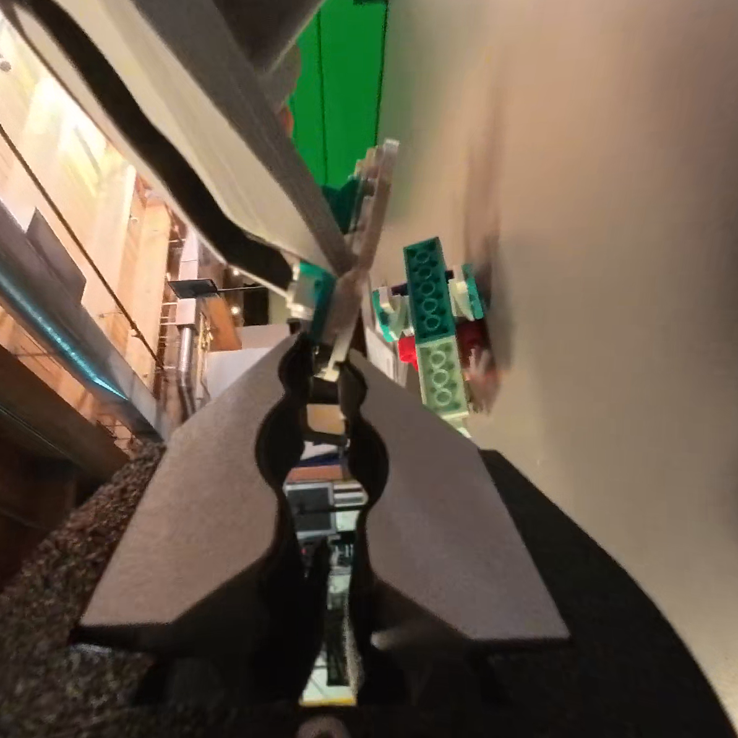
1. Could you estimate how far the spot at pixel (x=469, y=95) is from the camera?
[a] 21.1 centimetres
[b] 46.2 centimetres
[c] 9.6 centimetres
[a] 21.1 centimetres
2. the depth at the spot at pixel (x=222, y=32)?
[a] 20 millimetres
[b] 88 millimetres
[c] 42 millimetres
[b] 88 millimetres
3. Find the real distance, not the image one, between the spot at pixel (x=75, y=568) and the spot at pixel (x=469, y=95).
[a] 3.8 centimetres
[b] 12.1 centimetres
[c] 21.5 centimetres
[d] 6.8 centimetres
[c] 21.5 centimetres
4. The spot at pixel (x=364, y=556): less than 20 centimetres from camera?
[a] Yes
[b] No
[a] Yes
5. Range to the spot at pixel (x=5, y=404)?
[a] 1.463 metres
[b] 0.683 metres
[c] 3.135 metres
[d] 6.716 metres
[c] 3.135 metres
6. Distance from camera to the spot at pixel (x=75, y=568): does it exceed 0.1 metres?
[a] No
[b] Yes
[a] No
